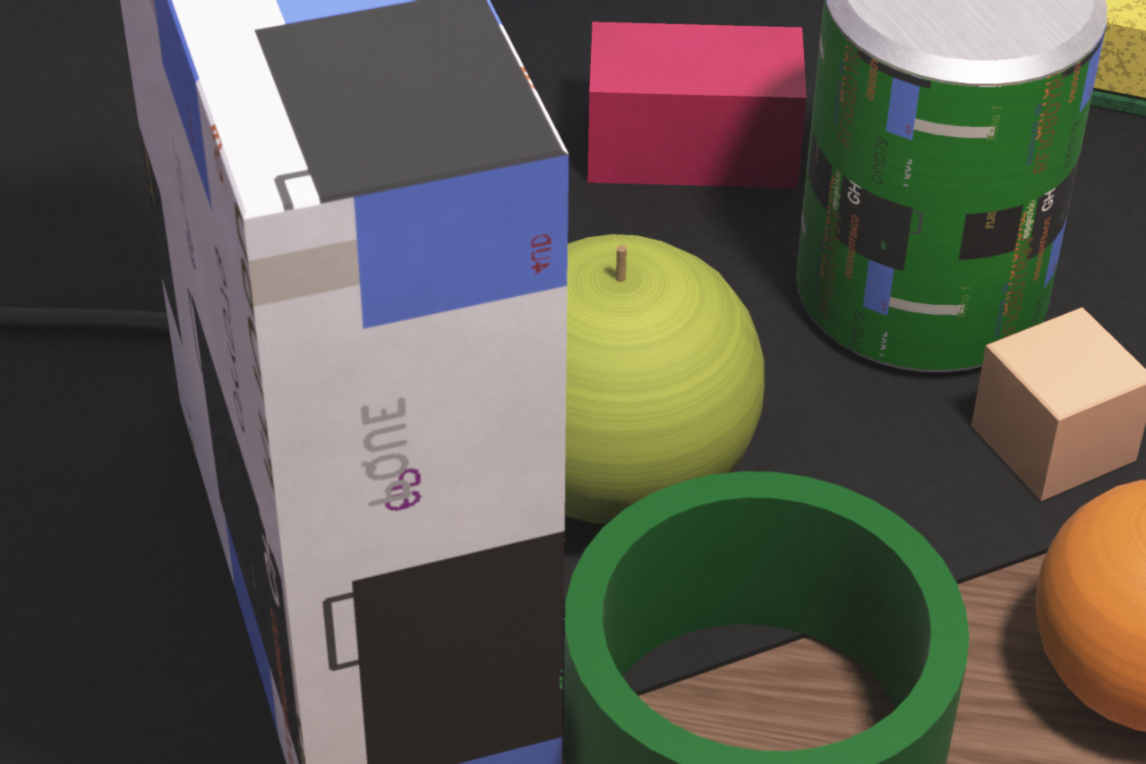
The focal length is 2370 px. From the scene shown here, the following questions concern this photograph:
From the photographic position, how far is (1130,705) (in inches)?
22.13

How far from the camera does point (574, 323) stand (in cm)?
59.0

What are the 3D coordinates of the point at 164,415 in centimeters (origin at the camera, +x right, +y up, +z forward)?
(-11.4, -0.9, 66.1)

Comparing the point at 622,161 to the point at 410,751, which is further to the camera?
the point at 622,161

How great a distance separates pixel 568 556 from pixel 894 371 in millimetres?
117

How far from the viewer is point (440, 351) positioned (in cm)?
45.0

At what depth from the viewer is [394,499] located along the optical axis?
0.475m

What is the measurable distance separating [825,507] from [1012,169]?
0.369 feet

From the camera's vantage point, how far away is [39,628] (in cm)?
60.6

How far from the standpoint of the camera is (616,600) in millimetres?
569

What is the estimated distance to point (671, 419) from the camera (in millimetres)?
587

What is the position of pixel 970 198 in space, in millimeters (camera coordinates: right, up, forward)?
(105, 49, 625)

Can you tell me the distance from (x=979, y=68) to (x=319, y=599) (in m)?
0.227

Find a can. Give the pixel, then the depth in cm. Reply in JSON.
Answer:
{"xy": [942, 171], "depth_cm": 62.0}

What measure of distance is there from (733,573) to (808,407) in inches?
3.38

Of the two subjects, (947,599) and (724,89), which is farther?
(724,89)

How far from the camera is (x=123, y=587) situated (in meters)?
0.616

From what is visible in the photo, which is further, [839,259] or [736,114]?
[736,114]
